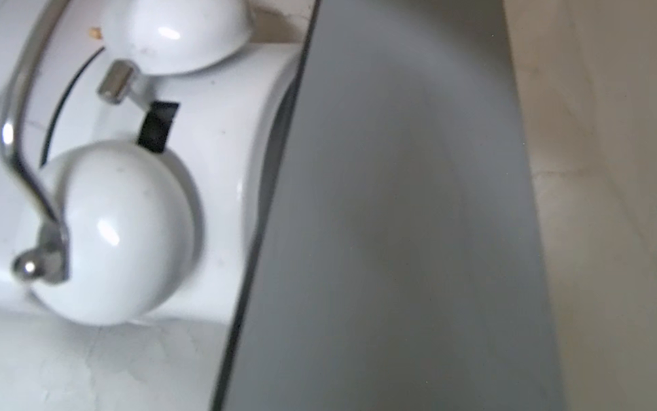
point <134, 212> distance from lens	0.083 metres
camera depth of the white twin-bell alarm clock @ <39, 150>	0.094 metres
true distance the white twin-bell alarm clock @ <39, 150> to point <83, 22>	0.027 metres
